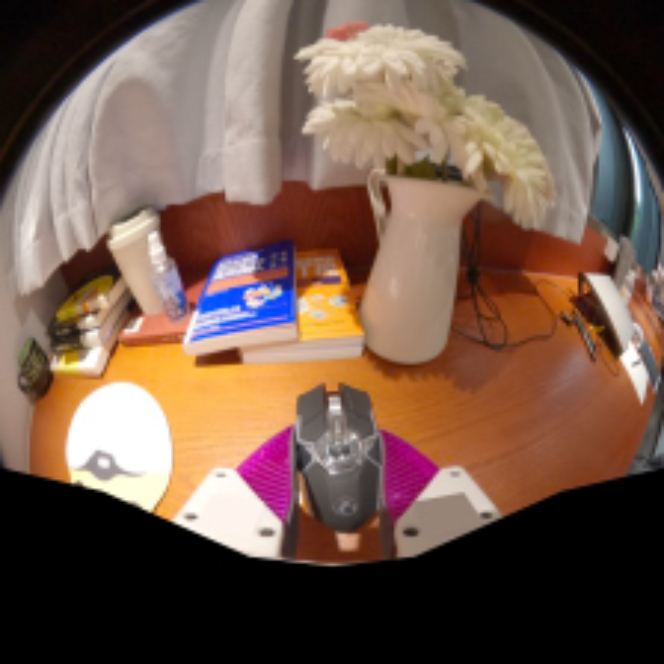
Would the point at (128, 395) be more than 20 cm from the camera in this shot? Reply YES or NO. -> YES
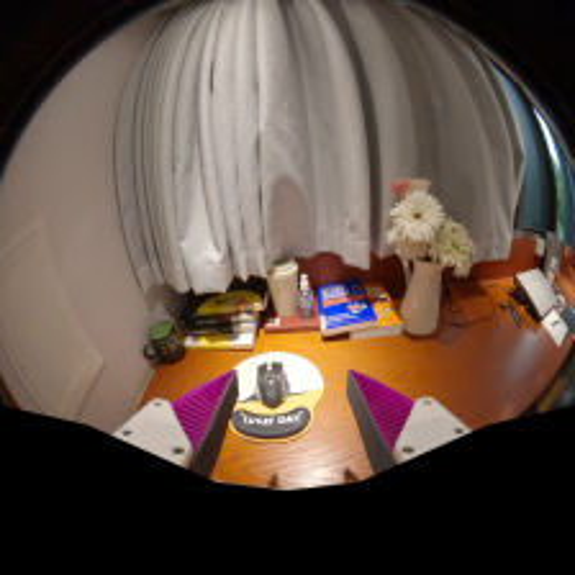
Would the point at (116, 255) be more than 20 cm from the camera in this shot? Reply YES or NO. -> YES
